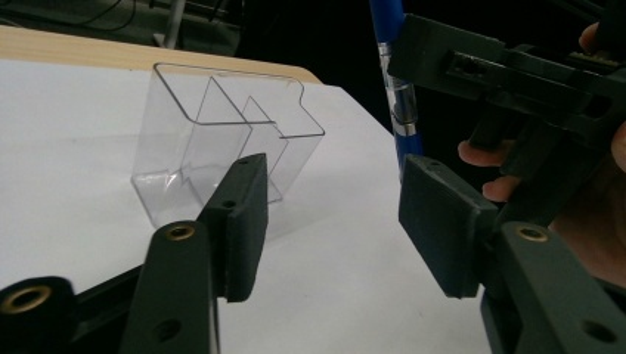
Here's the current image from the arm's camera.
Prompt: what depth is the surface at column 250, row 70 at
In mm, please.
Response: About 544 mm.

Prompt: Depth estimate for the surface at column 140, row 193, please. In mm, please.
Response: About 242 mm.

Prompt: The surface at column 145, row 68 — depth? In mm, please.
Response: About 402 mm.

Prompt: Depth estimate for the surface at column 290, row 275, please. In mm, please.
Response: About 261 mm.

Prompt: distance the surface at column 250, row 70 and the surface at column 573, row 168
In mm, please.
Response: About 490 mm.

Prompt: I need to know: is the surface at column 58, row 146 nearer the camera than the surface at column 517, row 188 is? Write 1 for yes and 0 for no.
Response: 0

Prompt: how far away is the surface at column 290, row 275 from the surface at column 140, row 193
In mm, please.
Response: About 132 mm.

Prompt: I'd like the distance from the camera to the surface at column 573, row 168. In mm, please.
Response: About 151 mm.

